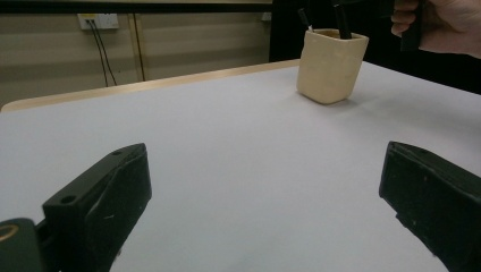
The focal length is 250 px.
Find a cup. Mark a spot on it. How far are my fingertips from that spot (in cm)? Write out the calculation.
Where the fingertips would meet: at (263, 150), depth ~ 11.2 cm
Cup: at (332, 54), depth ~ 37.2 cm
Forward = object depth - fingertip depth = 37.2 - 11.2 = 26.0 cm
Right of the fingertips ~ 13.1 cm
Down from the fingertips ~ -13.0 cm
Straight-line distance = sqrt(forward**2 + right**2 + down**2) = sqrt(26.0**2 + 13.1**2 + (-13.0)**2) = 31.9 cm
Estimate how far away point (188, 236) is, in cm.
19.6
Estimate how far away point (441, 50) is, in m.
0.354
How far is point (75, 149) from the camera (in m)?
0.278
